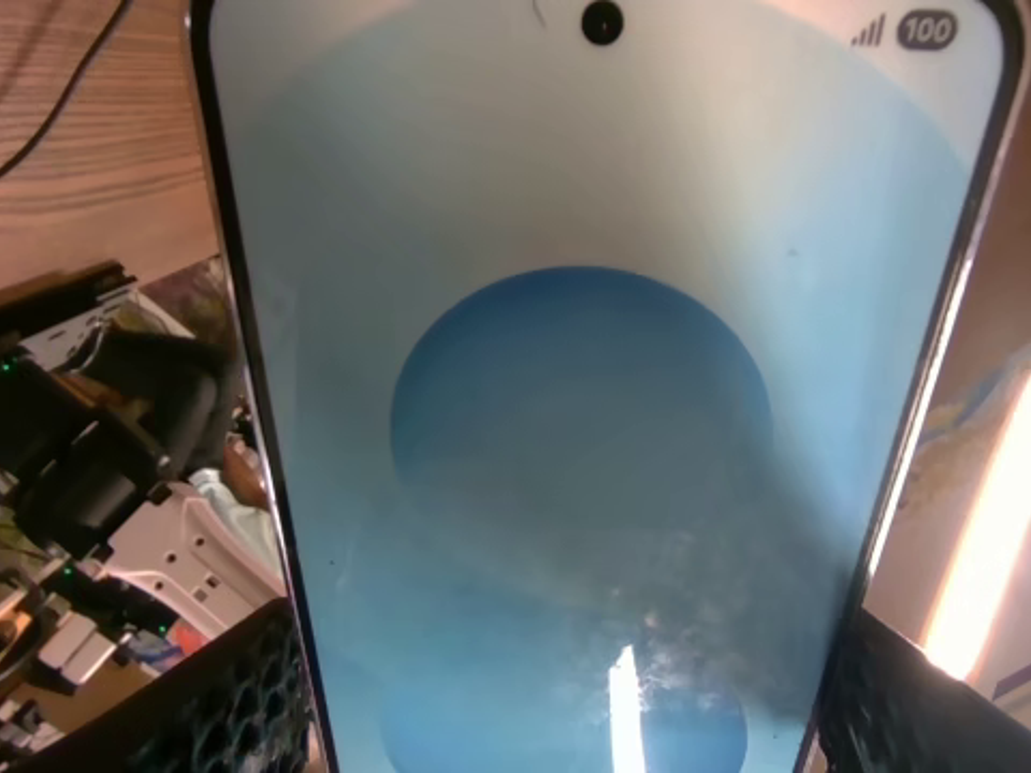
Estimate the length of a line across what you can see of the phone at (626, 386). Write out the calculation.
Real span: about 7.1 cm
Edges: (252, 386), (928, 386)
Span in the image = 928 - 252 = 676 px
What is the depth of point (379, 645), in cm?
9.1
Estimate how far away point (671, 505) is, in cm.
8.0
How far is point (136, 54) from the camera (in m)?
0.37
